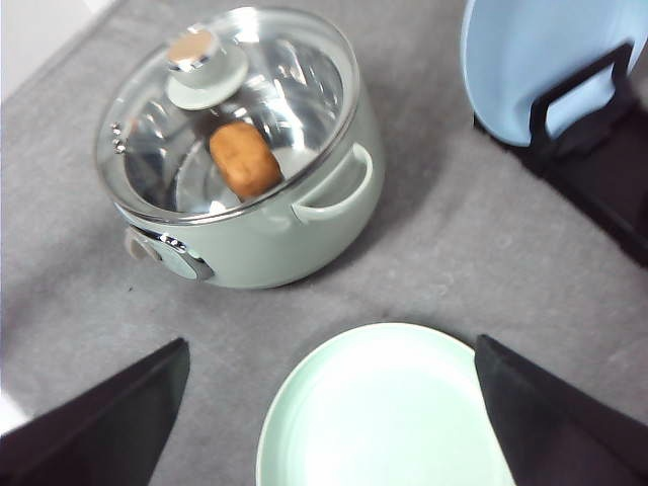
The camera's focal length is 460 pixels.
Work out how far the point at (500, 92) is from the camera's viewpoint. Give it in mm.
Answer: 410 millimeters
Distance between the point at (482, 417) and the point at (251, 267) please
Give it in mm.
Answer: 214 millimeters
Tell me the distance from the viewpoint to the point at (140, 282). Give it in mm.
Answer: 496 millimeters
